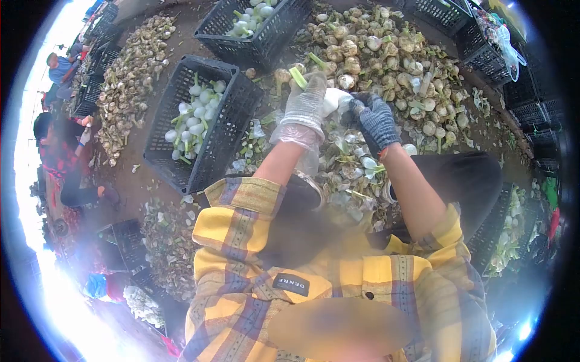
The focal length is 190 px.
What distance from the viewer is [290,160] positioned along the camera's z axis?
0.910 feet

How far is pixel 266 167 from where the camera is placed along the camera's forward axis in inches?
10.42

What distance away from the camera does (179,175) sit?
0.611 m

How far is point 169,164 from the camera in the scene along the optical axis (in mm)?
621

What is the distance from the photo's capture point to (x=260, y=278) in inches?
9.07

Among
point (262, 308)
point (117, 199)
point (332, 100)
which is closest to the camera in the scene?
point (262, 308)

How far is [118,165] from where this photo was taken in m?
0.880

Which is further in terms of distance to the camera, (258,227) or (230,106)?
(230,106)

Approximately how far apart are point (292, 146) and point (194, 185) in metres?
0.441

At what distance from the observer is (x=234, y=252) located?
23.0cm

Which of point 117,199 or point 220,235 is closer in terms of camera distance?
point 220,235

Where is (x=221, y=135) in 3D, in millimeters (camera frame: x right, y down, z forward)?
(-227, -147, 588)

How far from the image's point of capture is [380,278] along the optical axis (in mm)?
200

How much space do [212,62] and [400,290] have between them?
0.715m

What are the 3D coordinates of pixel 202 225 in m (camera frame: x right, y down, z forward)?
(-0.126, 0.068, 0.247)

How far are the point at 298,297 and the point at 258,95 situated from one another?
0.661m

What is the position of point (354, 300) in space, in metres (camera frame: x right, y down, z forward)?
(0.081, 0.150, 0.184)

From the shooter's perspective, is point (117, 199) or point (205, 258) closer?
point (205, 258)

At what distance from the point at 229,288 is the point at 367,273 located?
0.597 ft

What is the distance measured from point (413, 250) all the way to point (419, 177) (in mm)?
133

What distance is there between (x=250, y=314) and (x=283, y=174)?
0.195 metres

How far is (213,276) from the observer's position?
0.693 ft

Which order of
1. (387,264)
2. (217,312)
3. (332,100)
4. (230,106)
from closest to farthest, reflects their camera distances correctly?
(217,312) → (387,264) → (332,100) → (230,106)
